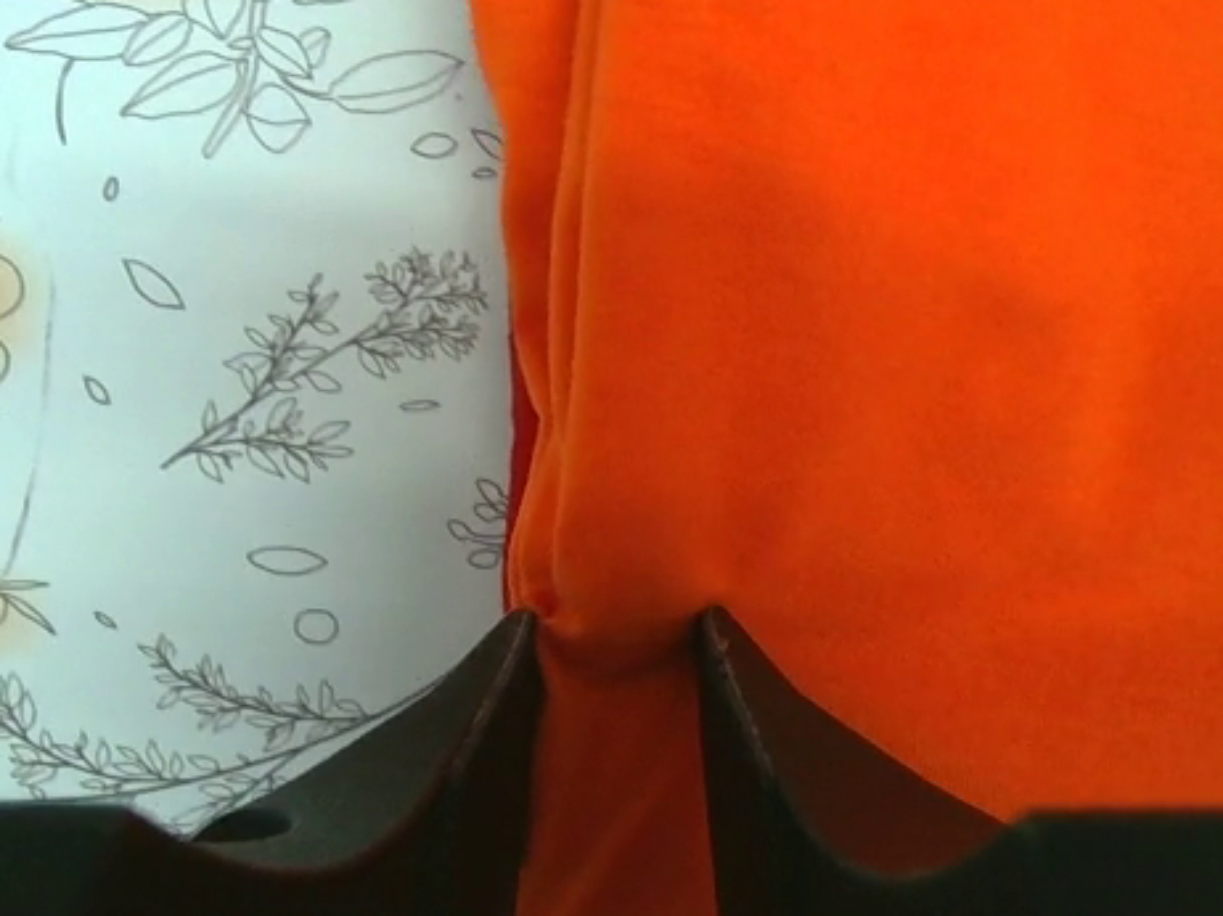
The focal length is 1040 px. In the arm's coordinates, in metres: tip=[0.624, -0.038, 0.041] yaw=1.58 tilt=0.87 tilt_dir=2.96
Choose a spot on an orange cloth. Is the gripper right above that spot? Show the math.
Orange cloth: at (620, 628)
Where the gripper would land: (616, 629)
Offset right in the image ≈ -0.003 m
Offset up in the image ≈ 0.002 m
Image right, in the arm's axes = (cos(yaw), sin(yaw)) = (cos(1.58), sin(1.58)) = (-0.009, 1.000)
Image up, in the arm's axes = (-sin(yaw), cos(yaw)) = (-1.000, -0.009)
Move = offset right × image right + offset up × image up = -0.003 × (-0.009, 1.000) + 0.002 × (-1.000, -0.009) = (-0.002, -0.003) m
New position = tip + move = (0.624, -0.038) + (-0.002, -0.003) = (0.622, -0.041) m
Length of the move = √((-0.002)² + (-0.003)²) = 0.004 m
Lined up (within 0.02 m)? 0.004 < 0.02, so yes
